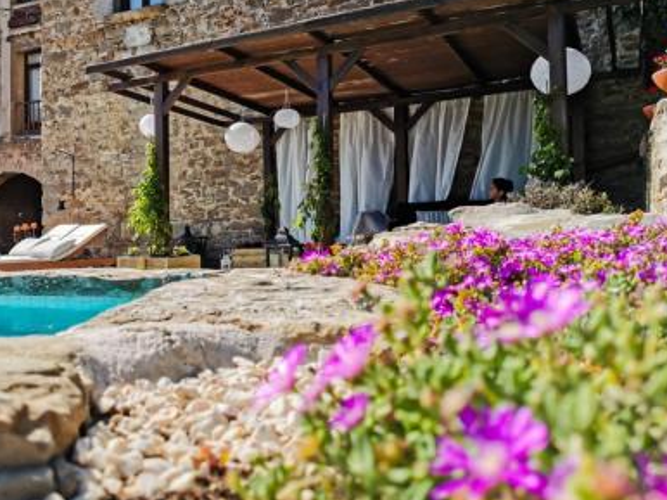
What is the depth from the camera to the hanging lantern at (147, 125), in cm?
870.3
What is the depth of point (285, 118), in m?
8.73
